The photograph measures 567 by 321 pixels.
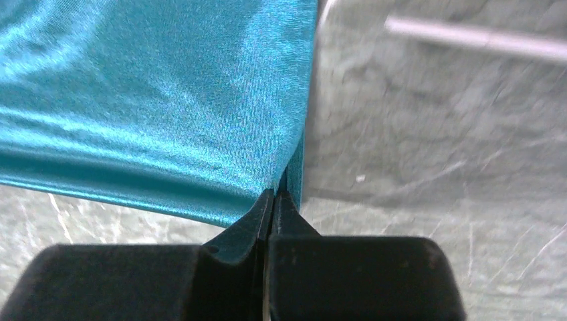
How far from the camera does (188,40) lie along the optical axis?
13.5 centimetres

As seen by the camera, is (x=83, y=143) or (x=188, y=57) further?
(x=83, y=143)

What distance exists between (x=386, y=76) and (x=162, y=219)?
0.16 meters

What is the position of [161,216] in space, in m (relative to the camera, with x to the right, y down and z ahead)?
(-0.084, 0.038, 0.190)

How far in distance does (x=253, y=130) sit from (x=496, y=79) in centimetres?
10.6

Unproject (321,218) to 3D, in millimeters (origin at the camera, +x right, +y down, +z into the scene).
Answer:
(18, 33, 161)

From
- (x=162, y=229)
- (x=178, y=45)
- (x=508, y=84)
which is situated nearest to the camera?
(x=508, y=84)

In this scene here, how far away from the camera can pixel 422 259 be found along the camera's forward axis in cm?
3.3

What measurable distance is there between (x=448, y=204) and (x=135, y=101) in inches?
6.70

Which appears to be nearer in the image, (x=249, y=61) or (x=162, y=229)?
(x=249, y=61)

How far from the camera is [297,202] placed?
0.16m

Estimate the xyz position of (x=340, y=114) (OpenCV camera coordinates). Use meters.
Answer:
(0.024, -0.021, 0.134)

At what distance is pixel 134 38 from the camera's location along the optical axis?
141mm

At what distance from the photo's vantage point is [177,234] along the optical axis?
0.19m

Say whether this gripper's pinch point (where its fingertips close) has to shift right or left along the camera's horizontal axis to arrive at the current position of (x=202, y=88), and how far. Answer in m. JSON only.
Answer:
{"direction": "left", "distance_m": 0.037}

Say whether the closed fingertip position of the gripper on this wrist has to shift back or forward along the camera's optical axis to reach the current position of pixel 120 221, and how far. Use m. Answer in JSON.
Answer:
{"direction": "forward", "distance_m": 0.052}

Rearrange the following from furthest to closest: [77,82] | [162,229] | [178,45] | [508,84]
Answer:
[162,229]
[77,82]
[178,45]
[508,84]

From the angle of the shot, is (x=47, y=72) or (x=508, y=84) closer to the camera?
(x=508, y=84)

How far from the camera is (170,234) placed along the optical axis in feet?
0.64

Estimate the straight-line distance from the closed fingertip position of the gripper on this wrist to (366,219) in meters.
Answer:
0.05

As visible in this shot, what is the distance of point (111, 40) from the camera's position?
143 mm

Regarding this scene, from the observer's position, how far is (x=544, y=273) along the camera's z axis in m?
0.14

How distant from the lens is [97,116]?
0.17 meters

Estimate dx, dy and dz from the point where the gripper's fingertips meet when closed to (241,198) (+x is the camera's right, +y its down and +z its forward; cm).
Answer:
(-2.1, 0.3, 1.4)

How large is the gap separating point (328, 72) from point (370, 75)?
0.059ft
